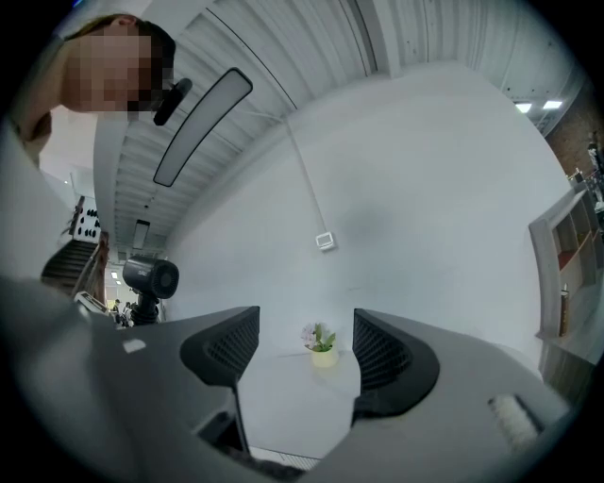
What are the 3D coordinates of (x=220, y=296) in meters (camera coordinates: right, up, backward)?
(-0.736, -0.532, -1.094)

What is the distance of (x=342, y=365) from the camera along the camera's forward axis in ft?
1.566

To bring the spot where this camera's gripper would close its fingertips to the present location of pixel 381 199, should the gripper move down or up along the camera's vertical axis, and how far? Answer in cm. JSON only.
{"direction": "up", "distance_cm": 23.4}

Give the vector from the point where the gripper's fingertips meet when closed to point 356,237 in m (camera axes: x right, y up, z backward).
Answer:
(0.261, 0.050, -0.559)

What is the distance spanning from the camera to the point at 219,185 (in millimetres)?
1389

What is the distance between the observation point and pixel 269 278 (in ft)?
2.836

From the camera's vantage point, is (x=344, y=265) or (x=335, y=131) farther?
(x=335, y=131)

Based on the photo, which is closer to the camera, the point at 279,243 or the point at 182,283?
the point at 279,243

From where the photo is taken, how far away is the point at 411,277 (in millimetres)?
522

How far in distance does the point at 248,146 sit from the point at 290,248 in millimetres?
1174

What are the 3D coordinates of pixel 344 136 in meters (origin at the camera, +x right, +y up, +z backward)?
(0.260, 0.636, -0.772)

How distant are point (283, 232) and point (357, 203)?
0.458 m

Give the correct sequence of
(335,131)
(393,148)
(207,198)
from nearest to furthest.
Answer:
(393,148) → (335,131) → (207,198)

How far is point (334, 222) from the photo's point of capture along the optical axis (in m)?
0.728

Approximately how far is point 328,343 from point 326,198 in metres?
0.743

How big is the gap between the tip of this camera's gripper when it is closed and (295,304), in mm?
724

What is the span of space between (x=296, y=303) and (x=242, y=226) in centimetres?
71.0

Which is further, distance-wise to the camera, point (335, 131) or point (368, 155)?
point (335, 131)

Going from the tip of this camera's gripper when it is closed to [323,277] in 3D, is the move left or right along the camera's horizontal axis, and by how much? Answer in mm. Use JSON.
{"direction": "right", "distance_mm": 106}

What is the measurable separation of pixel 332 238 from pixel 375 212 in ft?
0.794

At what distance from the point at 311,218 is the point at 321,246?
0.600 ft

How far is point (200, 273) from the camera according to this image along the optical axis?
1321 mm

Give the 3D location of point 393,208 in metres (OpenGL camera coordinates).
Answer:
(0.423, 0.131, -0.602)

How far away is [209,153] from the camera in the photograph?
3.860 ft

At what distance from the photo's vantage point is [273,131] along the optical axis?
1110 millimetres

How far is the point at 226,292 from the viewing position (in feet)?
3.450

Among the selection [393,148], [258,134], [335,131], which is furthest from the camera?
[258,134]
